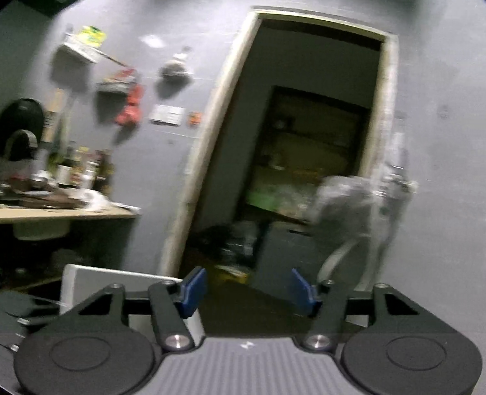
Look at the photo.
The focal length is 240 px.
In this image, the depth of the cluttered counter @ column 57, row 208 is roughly 0.73 m.
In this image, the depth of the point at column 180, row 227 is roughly 1.05 m.
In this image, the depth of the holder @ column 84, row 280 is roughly 0.17 m.
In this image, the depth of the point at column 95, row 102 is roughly 1.13 m.
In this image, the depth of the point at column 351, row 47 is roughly 1.52 m.
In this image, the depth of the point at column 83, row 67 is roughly 0.96 m.
